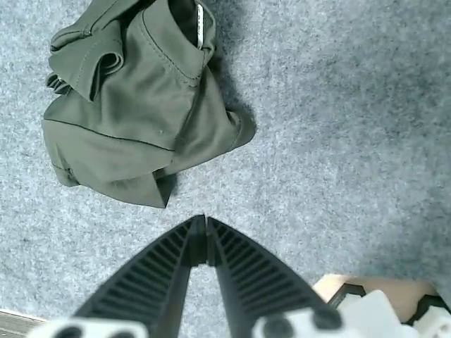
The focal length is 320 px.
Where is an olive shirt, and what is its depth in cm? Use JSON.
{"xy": [134, 113], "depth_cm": 20.7}
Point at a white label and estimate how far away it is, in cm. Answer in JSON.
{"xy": [201, 24], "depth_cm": 19.9}
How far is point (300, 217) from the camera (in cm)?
23.9
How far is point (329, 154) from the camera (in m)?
0.229
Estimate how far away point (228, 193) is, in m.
0.251
